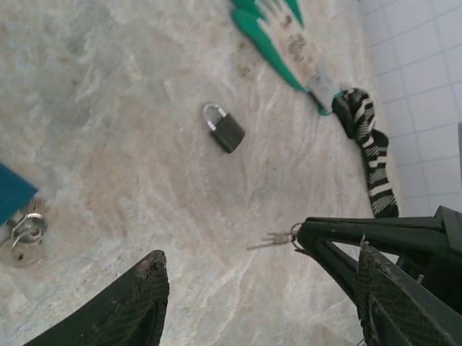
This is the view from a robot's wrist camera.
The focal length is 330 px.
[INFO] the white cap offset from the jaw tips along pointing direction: not in view
[INFO] sideways move to the dark padlock at (225, 128): 3cm to the left
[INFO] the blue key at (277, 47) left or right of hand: no blue key visible
[INFO] the silver key offset from the jaw tips along pointing direction: 20cm
